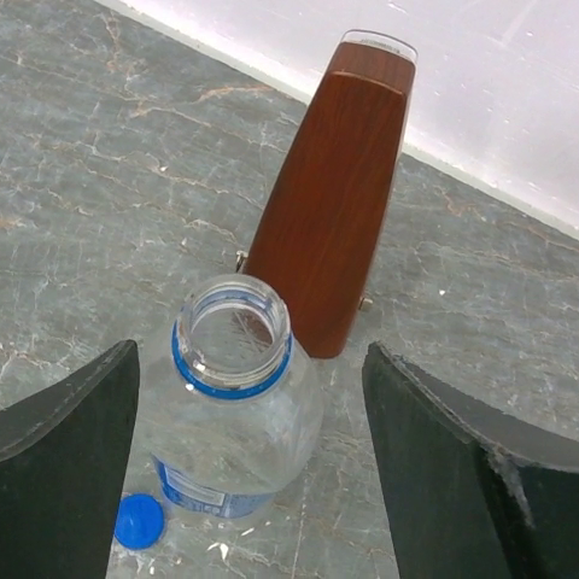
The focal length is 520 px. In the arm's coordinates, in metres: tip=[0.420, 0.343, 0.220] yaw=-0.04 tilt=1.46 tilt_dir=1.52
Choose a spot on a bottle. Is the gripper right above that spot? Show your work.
Bottle: at (228, 386)
Going straight down, the gripper lands at: (251, 349)
Error right in the image ≈ -0.007 m
Error up in the image ≈ -0.017 m
Image right, in the arm's axes = (cos(yaw), sin(yaw)) = (cos(-0.04), sin(-0.04)) = (0.999, -0.040)
Image up, in the arm's axes = (-sin(yaw), cos(yaw)) = (0.040, 0.999)
Move = error right · image right + error up · image up = -0.007 · (0.999, -0.040) + (-0.017) · (0.040, 0.999) = (-0.008, -0.017) m
Target = tip + move = (0.420, 0.343) + (-0.008, -0.017) = (0.412, 0.326) m
Length of the move = √((-0.008)² + (-0.017)²) = 0.019 m
Lined up (within 0.02 m)? 0.019 < 0.02, so yes
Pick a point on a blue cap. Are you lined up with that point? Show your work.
Blue cap: at (140, 512)
Going straight down, the gripper lands at: (251, 349)
Error right in the image ≈ -0.047 m
Error up in the image ≈ -0.012 m
Image right, in the arm's axes = (cos(yaw), sin(yaw)) = (cos(-0.04), sin(-0.04)) = (0.999, -0.040)
Image up, in the arm's axes = (-sin(yaw), cos(yaw)) = (0.040, 0.999)
Move = error right · image right + error up · image up = -0.047 · (0.999, -0.040) + (-0.012) · (0.040, 0.999) = (-0.047, -0.010) m
Target = tip + move = (0.420, 0.343) + (-0.047, -0.010) = (0.373, 0.333) m
Length of the move = √((-0.047)² + (-0.010)²) = 0.048 m
Lined up (within 0.02 m)? 0.048 ≥ 0.02, so no
